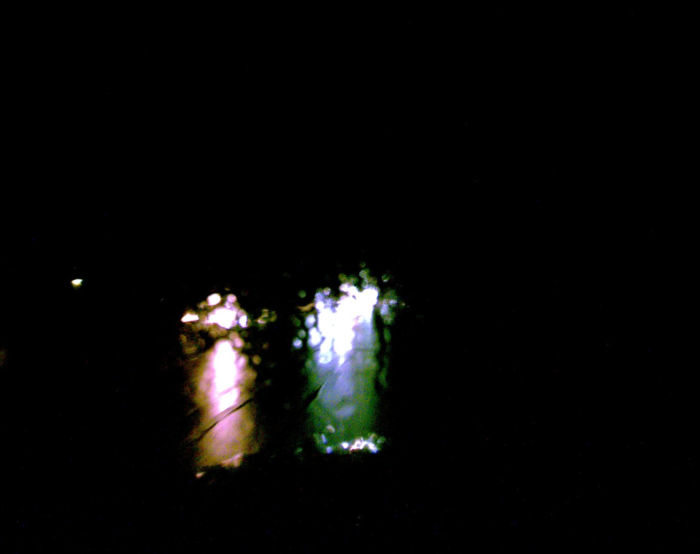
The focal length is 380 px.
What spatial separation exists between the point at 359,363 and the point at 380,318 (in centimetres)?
1901

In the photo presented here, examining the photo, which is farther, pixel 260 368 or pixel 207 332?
pixel 207 332

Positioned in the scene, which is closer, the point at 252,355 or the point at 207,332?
the point at 252,355

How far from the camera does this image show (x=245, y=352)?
10969 mm

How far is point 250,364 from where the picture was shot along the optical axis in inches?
362

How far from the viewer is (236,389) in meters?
6.69

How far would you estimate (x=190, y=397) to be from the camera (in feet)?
20.1

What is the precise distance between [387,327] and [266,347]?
8.73 metres

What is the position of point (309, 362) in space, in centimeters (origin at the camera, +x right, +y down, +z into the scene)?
(-95, 204, 915)

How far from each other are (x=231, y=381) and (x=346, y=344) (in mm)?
5778

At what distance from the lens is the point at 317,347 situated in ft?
39.7

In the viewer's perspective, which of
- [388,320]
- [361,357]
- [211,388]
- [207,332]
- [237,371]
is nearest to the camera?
[211,388]

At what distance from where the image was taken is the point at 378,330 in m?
17.7

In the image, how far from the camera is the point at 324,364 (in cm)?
877

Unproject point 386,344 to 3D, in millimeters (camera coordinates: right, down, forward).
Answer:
(1181, 2189, 12225)

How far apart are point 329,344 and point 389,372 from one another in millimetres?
5521

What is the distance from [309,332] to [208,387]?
10.5 m

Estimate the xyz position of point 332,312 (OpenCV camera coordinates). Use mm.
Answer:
(-1309, 2697, 28610)

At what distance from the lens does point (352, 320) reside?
2519cm

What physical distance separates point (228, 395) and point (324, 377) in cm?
178

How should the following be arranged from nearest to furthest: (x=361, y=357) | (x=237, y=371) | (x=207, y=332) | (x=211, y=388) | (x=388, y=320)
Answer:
(x=211, y=388) < (x=237, y=371) < (x=361, y=357) < (x=207, y=332) < (x=388, y=320)

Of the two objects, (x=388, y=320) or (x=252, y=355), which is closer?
(x=252, y=355)

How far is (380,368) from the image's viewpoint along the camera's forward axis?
8174mm
